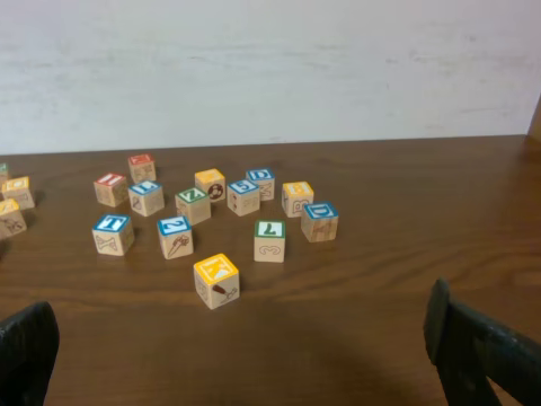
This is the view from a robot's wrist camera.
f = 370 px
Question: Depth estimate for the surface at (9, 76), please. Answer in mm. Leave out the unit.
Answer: 508

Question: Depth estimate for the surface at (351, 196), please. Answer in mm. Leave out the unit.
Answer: 482

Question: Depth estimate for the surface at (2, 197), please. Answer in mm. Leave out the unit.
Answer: 450

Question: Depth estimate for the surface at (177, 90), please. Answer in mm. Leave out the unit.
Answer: 559

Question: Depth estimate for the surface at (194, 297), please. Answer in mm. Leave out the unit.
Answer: 320

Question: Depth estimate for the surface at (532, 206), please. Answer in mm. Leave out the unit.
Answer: 473

